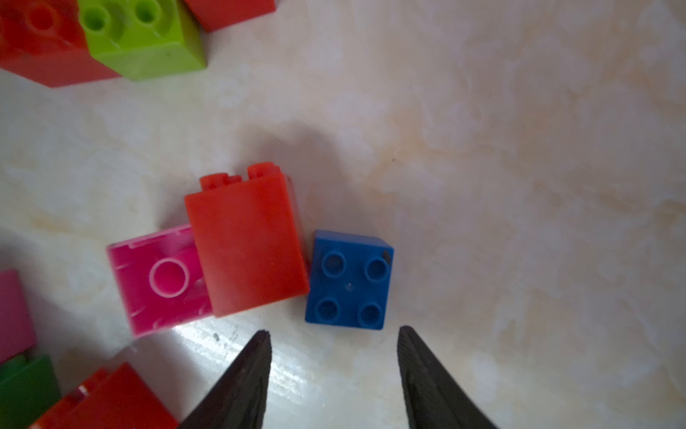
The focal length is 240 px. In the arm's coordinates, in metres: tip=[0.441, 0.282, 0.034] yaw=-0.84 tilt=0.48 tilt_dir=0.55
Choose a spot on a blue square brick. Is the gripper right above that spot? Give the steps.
Blue square brick: at (348, 280)
Where the gripper would land: (331, 319)
Offset right in the picture: about 0.006 m
Offset up in the picture: about 0.023 m
Picture right, in the arm's axes = (cos(yaw), sin(yaw)) = (cos(-0.84), sin(-0.84)) = (0.667, -0.745)
Picture up, in the arm's axes = (-sin(yaw), cos(yaw)) = (0.745, 0.667)
Move = offset right * picture right + offset up * picture up = 0.006 * (0.667, -0.745) + 0.023 * (0.745, 0.667) = (0.021, 0.011) m
New position = tip + move = (0.441, 0.282) + (0.021, 0.011) = (0.462, 0.293) m
Length of the move = sqrt(0.021^2 + 0.011^2) = 0.024 m
Lined up (within 0.02 m)? 0.024 >= 0.02, so no
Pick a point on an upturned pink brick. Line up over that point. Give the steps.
Upturned pink brick: at (163, 280)
Where the gripper would land: (331, 319)
Offset right in the picture: about -0.064 m
Offset up in the picture: about 0.025 m
Picture right, in the arm's axes = (cos(yaw), sin(yaw)) = (cos(-0.84), sin(-0.84)) = (0.667, -0.745)
Picture up, in the arm's axes = (-sin(yaw), cos(yaw)) = (0.745, 0.667)
Move = offset right * picture right + offset up * picture up = -0.064 * (0.667, -0.745) + 0.025 * (0.745, 0.667) = (-0.024, 0.064) m
New position = tip + move = (0.441, 0.282) + (-0.024, 0.064) = (0.417, 0.346) m
Length of the move = sqrt((-0.024)^2 + 0.064^2) = 0.068 m
Lined up before moving (within 0.02 m)? 0.068 >= 0.02, so no
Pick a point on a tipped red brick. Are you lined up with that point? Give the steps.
Tipped red brick: at (246, 245)
Where the gripper would land: (331, 319)
Offset right in the picture: about -0.032 m
Offset up in the picture: about 0.038 m
Picture right, in the arm's axes = (cos(yaw), sin(yaw)) = (cos(-0.84), sin(-0.84)) = (0.667, -0.745)
Picture up, in the arm's axes = (-sin(yaw), cos(yaw)) = (0.745, 0.667)
Move = offset right * picture right + offset up * picture up = -0.032 * (0.667, -0.745) + 0.038 * (0.745, 0.667) = (0.007, 0.049) m
New position = tip + move = (0.441, 0.282) + (0.007, 0.049) = (0.448, 0.331) m
Length of the move = sqrt(0.007^2 + 0.049^2) = 0.049 m
Lined up (within 0.02 m)? 0.049 >= 0.02, so no
